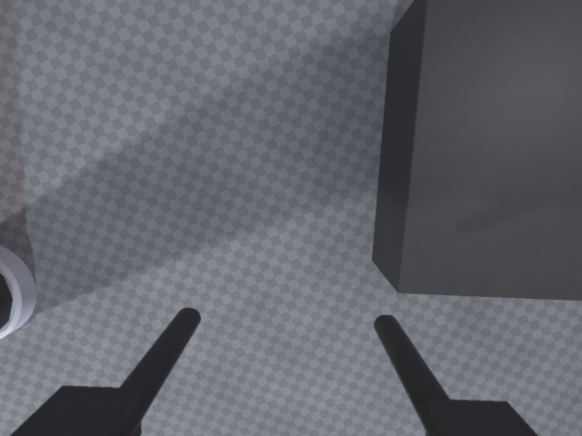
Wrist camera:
Question: Which of pixel <531, 31> or pixel <66, 112> is the shorter distance from the camera? Use a full sentence.
Answer: Of pixel <66, 112> and pixel <531, 31>, the one nearer the lens is pixel <531, 31>.

Question: For this photo, is pixel <326, 396> or the box near <483, 151> closer to the camera? Use a full sentence.
Answer: The nearer to the camera, of pixel <326, 396> and the box near <483, 151>, is the box near <483, 151>.

Question: Distance, the box near <483, 151> to pixel <477, 49>, in meters? Use a full sentence.
Answer: The straight-line distance between the box near <483, 151> and pixel <477, 49> is 0.060 meters.

Question: Is it pixel <281, 106> or pixel <558, 148> that's farther from the camera? Use a full sentence.
Answer: Of pixel <281, 106> and pixel <558, 148>, the one sitting further away is pixel <281, 106>.

Question: Distance from camera to pixel <248, 412>: does it exceed 0.53 meters? (yes/no)
Answer: no

Question: I'd like the distance from the camera to pixel <477, 49>. [meters] Use a full sentence.
Answer: From the viewpoint of this photo, pixel <477, 49> is 0.203 meters away.

Question: How far does pixel <66, 112> sit from pixel <531, 31>, in meters? Use a full sentence.
Answer: The Euclidean distance from pixel <531, 31> to pixel <66, 112> measures 0.341 meters.

